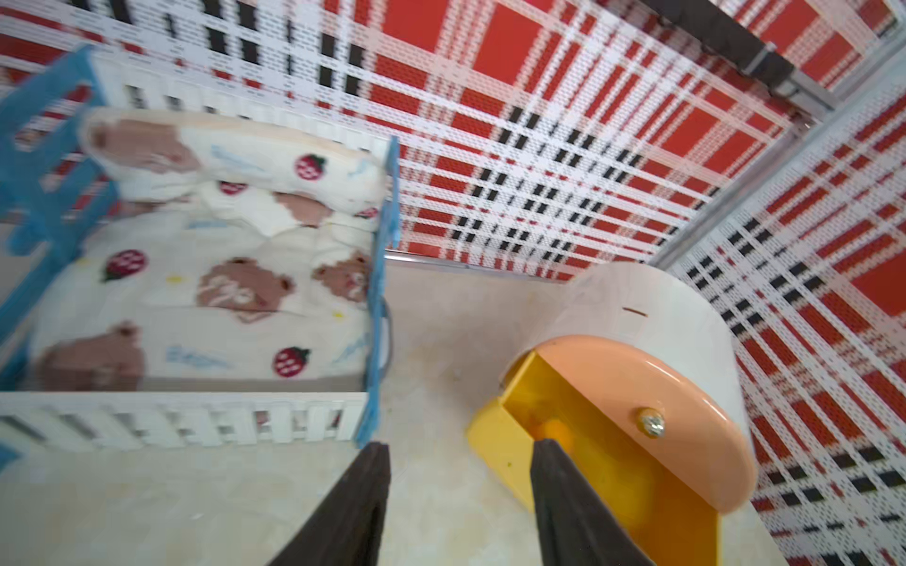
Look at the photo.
Question: To get the tool pointing straight at the crib at (86, 71), which way do I go and by how much, in centimeters?
Answer: Left: 33.5 cm, up: 11.5 cm

Question: gripper pushed 42 cm where it points... still short of the crib at (86, 71)?
Answer: Nope

